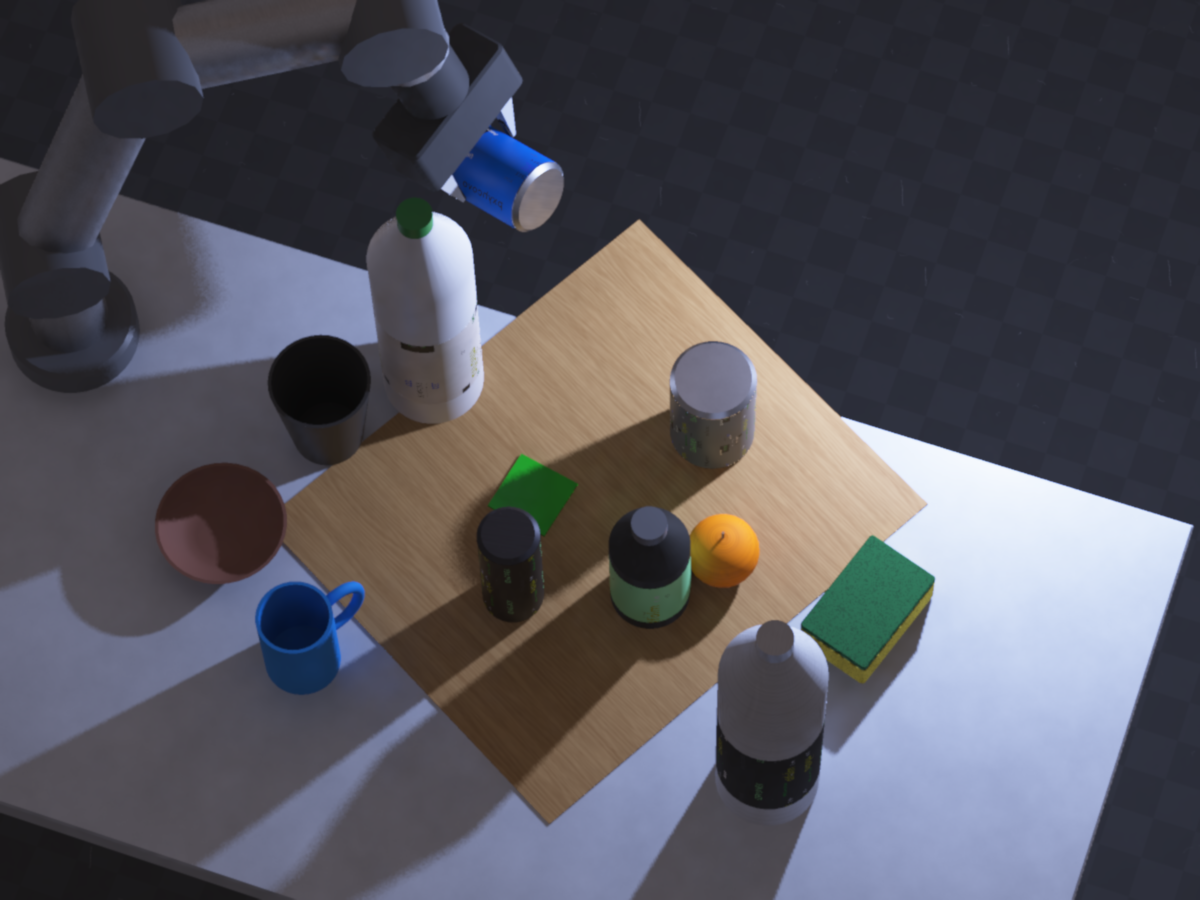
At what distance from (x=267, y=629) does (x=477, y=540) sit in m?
0.208

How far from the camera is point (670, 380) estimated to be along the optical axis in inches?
144.88

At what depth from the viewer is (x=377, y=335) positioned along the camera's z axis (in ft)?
12.118

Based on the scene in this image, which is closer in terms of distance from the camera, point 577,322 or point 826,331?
point 577,322

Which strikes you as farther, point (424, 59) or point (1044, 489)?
point (1044, 489)

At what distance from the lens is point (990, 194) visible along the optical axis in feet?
14.977

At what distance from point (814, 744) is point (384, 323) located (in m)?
0.513

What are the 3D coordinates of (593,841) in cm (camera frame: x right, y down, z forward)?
(-0.5, 32.8, 362.3)

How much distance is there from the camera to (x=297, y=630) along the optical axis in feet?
12.146

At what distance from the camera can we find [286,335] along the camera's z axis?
12.545ft

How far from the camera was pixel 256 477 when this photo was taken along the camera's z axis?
3.738 meters

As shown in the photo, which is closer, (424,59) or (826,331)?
(424,59)

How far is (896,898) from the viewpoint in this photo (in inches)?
141.66

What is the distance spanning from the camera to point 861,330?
450.1cm

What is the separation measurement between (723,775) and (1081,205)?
118.4 centimetres

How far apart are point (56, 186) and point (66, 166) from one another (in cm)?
3.2

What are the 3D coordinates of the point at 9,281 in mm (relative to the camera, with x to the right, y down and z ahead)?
(-495, -141, 3628)
